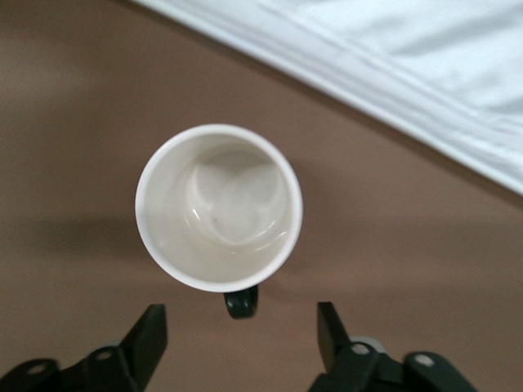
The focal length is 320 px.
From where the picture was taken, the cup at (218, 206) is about 9.8 in away.
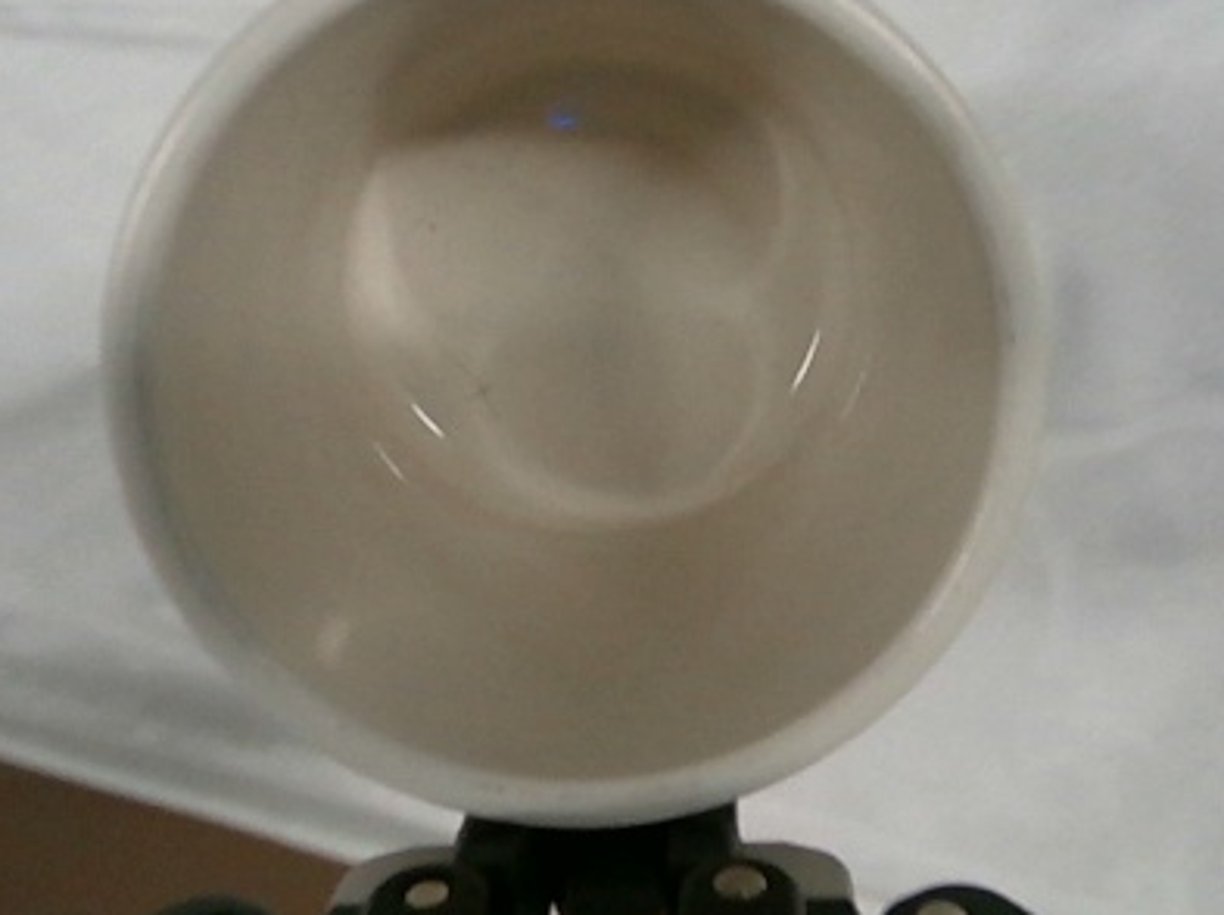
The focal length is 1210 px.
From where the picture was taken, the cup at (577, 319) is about 7.9 in away.
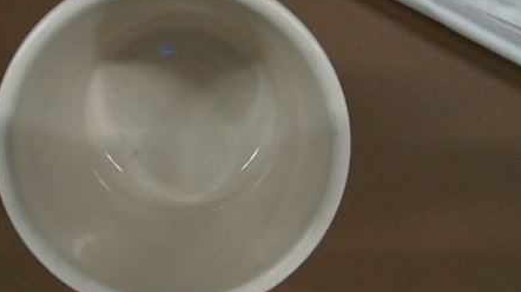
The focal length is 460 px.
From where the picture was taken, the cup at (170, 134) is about 8.0 in away.
